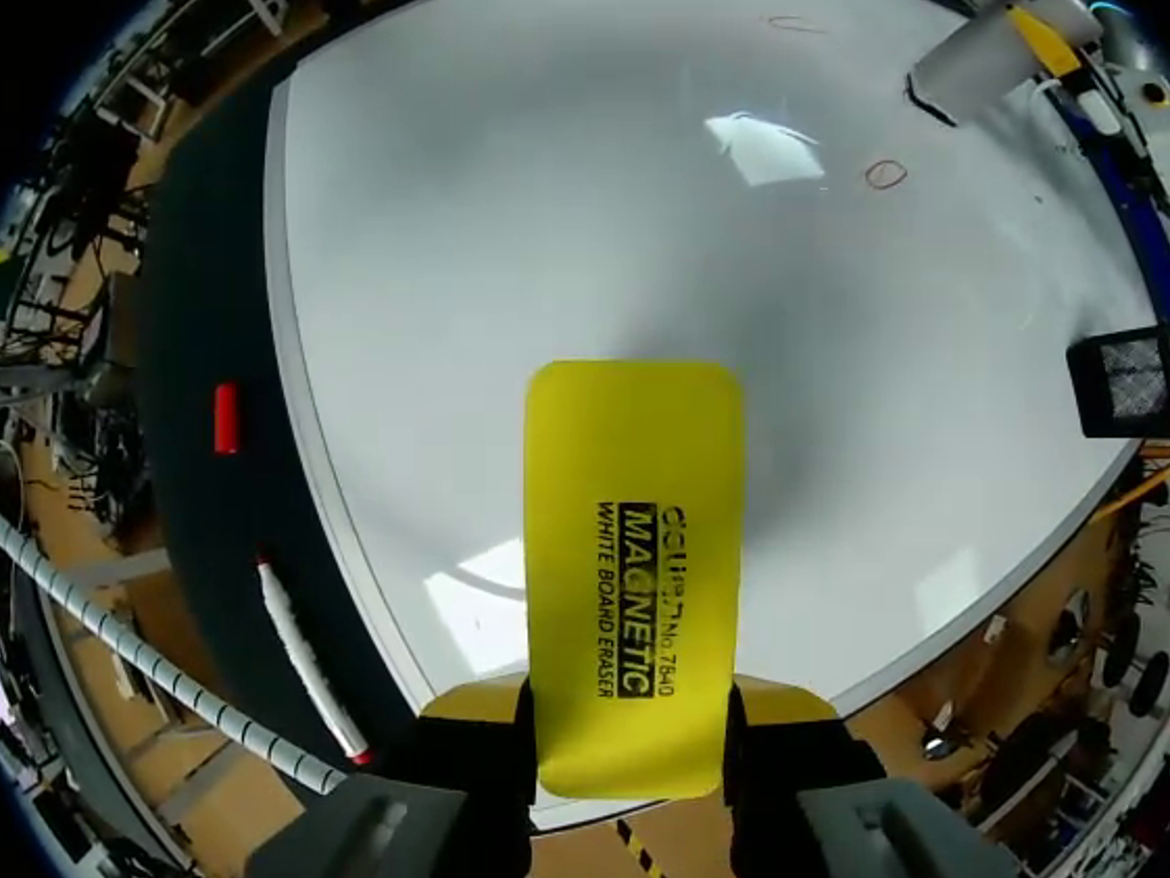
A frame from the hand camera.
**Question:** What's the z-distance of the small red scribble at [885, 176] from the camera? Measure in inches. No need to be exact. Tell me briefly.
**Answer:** Looking through the camera, the small red scribble at [885, 176] is about 7 in away.

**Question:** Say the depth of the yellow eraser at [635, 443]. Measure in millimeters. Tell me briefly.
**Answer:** In camera coordinates, the yellow eraser at [635, 443] has a depth of 88 mm.

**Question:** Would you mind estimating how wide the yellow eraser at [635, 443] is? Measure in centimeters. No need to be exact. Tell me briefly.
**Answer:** A gripper closing on the yellow eraser at [635, 443] needs an opening of about 4 cm.

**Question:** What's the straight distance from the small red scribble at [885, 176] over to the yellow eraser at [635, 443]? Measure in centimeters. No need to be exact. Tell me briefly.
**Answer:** From the small red scribble at [885, 176] to the yellow eraser at [635, 443] it is 25 cm.

